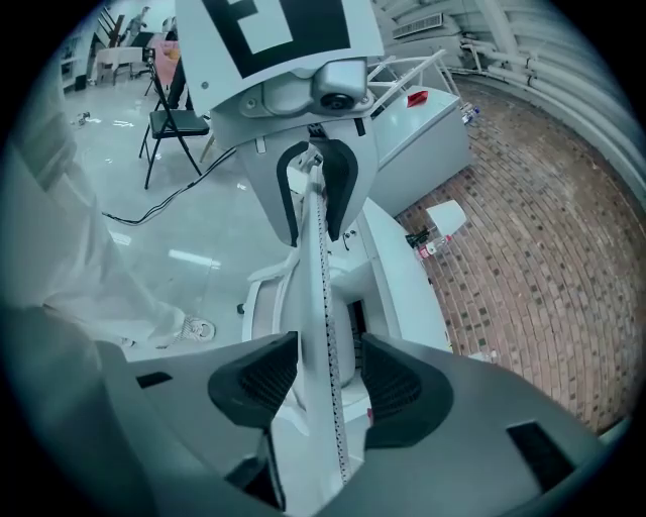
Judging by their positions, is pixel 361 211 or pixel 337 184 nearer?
pixel 337 184

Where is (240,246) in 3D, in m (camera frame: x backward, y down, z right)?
(-0.930, -0.086, -0.572)

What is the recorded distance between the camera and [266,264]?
1008mm

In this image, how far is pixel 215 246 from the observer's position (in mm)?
816

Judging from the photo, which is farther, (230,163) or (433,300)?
(230,163)

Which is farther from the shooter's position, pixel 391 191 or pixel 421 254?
pixel 391 191

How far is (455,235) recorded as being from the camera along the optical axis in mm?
883

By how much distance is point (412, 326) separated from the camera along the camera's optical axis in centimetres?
44.5

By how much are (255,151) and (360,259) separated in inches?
23.93

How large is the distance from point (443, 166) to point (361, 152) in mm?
1243

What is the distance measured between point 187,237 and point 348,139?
105.4cm

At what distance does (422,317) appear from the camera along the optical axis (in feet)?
1.736

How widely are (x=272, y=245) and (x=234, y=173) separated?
811 millimetres

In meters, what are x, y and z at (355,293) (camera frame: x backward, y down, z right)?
(-1.000, 0.227, 0.197)

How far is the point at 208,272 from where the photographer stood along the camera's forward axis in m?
0.733

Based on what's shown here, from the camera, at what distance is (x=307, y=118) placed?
0.070 meters

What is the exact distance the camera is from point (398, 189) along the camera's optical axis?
1.003 m
